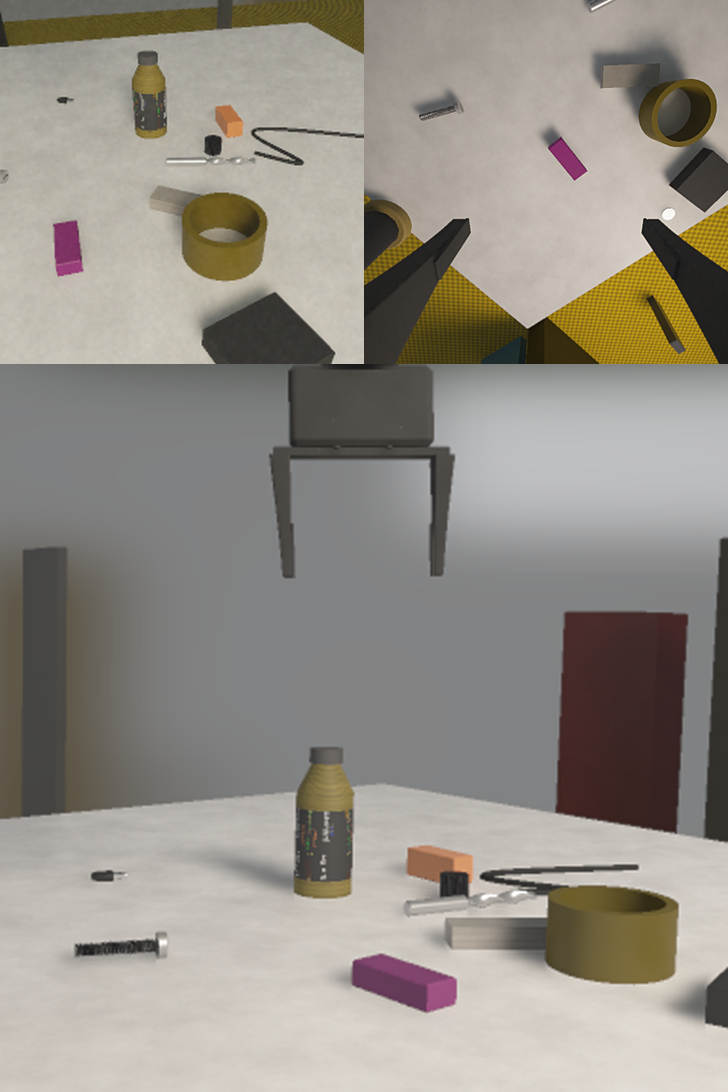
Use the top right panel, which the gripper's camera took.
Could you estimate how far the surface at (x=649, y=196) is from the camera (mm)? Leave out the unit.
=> 413
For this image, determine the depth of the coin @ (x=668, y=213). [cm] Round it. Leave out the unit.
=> 42
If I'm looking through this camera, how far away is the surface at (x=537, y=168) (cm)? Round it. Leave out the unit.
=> 39
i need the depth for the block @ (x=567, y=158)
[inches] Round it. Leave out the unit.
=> 15
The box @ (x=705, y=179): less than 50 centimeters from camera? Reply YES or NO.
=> YES
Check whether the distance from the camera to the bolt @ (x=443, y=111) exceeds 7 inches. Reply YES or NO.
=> YES
